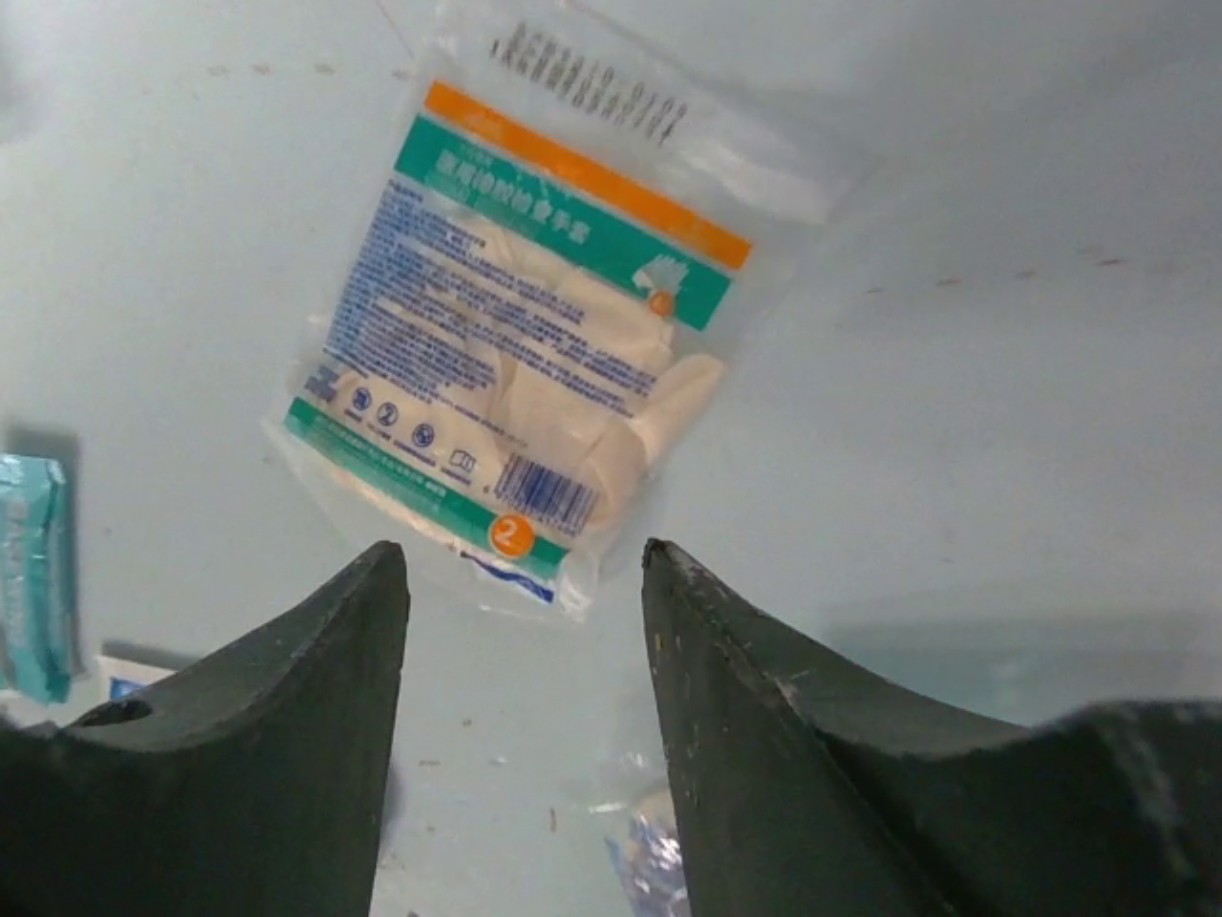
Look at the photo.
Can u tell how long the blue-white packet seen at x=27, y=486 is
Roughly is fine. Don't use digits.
seventy-three millimetres

